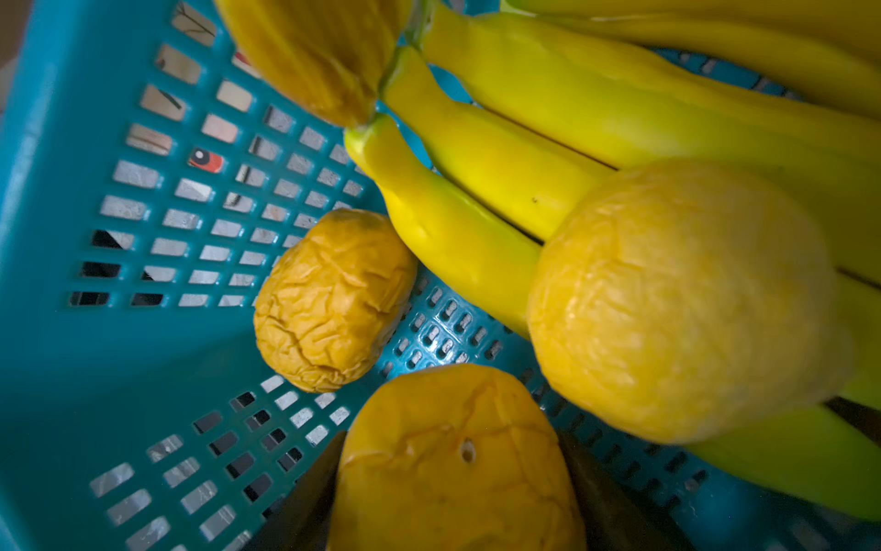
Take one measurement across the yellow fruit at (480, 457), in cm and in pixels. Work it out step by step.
Real span: about 5.0 cm
Edges: (341, 457), (563, 457)
Apparent span = 563 - 341 = 222 px
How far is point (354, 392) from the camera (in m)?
0.160
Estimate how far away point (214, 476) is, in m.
0.112
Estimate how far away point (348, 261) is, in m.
0.112
